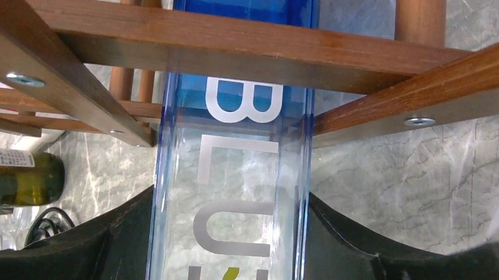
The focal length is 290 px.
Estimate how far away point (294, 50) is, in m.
0.074
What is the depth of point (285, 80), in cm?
8.9
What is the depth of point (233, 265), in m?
0.110
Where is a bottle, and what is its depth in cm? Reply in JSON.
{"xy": [3, 178], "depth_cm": 33.4}
